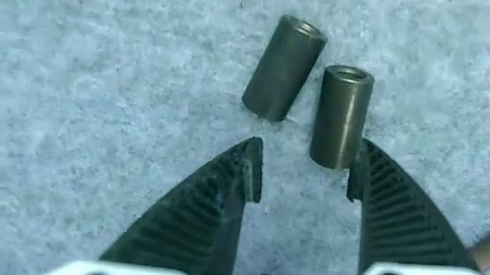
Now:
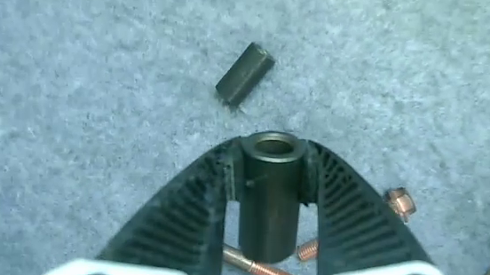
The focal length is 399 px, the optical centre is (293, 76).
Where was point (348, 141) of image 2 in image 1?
[459, 130]
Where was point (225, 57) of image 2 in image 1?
[241, 46]
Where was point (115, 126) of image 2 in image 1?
[113, 177]
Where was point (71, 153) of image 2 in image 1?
[70, 222]
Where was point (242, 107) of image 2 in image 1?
[289, 115]
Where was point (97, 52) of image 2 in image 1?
[51, 83]
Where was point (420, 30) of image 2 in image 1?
out of view
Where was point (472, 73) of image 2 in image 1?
out of view
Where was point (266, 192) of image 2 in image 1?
moved
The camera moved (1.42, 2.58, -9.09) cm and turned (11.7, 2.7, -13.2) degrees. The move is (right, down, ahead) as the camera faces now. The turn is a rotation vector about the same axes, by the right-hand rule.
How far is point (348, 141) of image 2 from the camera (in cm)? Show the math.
Match in image 1: (459, 130)
Lens distortion: small
Corrected for the turn = (459, 130) rotated by (-11.7, -2.7, 13.2) degrees = (420, 251)
Shift in y = 251 - 141 = 110 px
Pixels from centre = 251 - 76 = 175 px
Depth = (focal length · move down - pixels from centre · move ahead) / shift = (399 · 2.58 - 175 · (-9.09)) / 110 = (1029.42 - (-1590.75)) / 110 = 2620.17 / 110 = 23.8 cm
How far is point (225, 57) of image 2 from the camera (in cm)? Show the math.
Match in image 1: (241, 46)
Lens distortion: small
Corrected for the turn = (241, 46) rotated by (-11.7, -2.7, 13.2) degrees = (221, 114)
Shift in y = 114 - 57 = 57 px
Pixels from centre = 114 - 76 = 38 px
Depth = (focal length · move down - pixels from centre · move ahead) / shift = (399 · 2.58 - 38 · (-9.09)) / 57 = (1029.42 - (-345.42)) / 57 = 1374.84 / 57 = 24.1 cm
